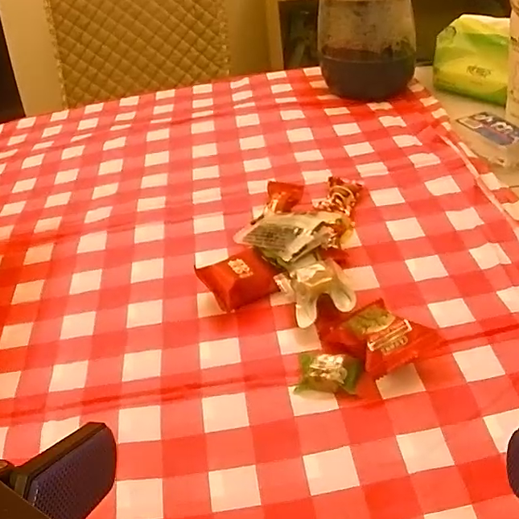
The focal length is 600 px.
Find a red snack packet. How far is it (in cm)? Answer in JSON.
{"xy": [243, 278], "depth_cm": 43.9}
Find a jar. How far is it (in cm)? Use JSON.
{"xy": [364, 13], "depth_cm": 68.3}
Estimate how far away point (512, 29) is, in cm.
59.5
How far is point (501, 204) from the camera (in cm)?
52.9
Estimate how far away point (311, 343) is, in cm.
41.1
